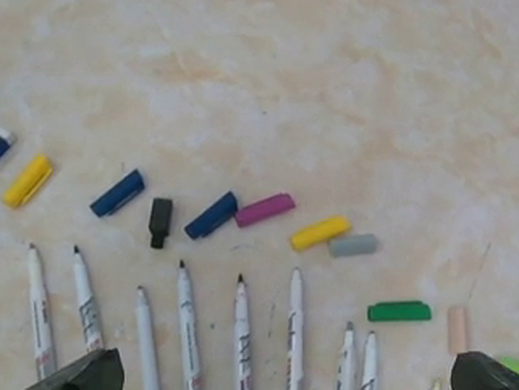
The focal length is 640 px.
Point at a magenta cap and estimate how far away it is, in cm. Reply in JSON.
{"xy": [278, 203], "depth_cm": 44.2}
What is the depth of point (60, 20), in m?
0.483
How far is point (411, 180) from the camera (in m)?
0.469
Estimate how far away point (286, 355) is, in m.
0.419
